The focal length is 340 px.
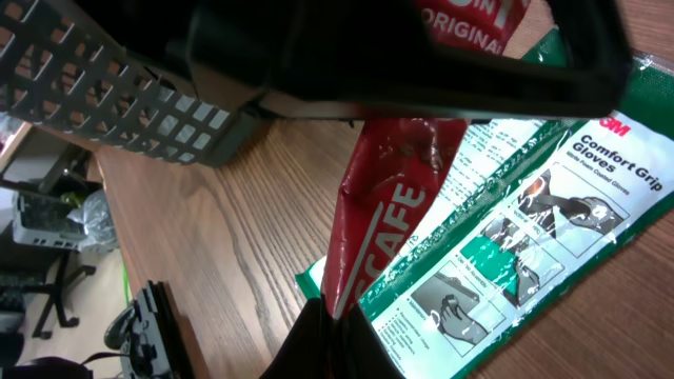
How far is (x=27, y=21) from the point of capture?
227 millimetres

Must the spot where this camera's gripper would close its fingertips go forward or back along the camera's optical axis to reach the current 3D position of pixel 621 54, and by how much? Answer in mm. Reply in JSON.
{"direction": "back", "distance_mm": 24}

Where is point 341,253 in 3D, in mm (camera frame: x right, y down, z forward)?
(2, 16, 84)

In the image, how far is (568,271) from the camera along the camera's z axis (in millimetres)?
205

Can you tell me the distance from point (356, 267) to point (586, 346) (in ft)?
0.649

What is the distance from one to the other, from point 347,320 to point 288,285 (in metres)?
0.258

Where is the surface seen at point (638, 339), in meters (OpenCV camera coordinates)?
(0.169, 0.084, 0.188)

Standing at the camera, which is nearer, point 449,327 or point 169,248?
point 449,327

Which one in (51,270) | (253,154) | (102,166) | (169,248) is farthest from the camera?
(51,270)

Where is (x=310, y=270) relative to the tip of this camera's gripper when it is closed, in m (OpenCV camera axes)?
(-0.020, 0.036, 0.204)

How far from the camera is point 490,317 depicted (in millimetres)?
218

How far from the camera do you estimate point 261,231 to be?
1.191 feet

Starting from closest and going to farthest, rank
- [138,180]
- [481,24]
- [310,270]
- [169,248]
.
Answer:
[481,24] < [310,270] < [169,248] < [138,180]

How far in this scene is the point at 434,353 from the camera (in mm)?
230

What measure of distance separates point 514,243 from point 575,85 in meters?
0.179

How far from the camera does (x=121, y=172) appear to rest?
0.579 meters

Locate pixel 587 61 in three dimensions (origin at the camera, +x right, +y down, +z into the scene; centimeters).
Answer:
(5.3, -2.7, 7.0)

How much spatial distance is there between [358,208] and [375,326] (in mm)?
196

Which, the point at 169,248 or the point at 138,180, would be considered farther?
the point at 138,180

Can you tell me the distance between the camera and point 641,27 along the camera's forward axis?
23.6cm

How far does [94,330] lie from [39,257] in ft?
2.150

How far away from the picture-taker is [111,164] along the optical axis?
611 millimetres

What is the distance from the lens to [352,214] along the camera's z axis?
85 mm

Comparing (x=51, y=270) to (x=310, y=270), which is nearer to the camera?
(x=310, y=270)

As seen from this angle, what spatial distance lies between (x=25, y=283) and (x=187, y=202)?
2.406m

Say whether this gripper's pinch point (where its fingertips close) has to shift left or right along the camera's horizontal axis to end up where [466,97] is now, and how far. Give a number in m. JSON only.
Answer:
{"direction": "right", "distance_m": 0.021}

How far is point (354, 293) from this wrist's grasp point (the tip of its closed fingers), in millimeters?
17
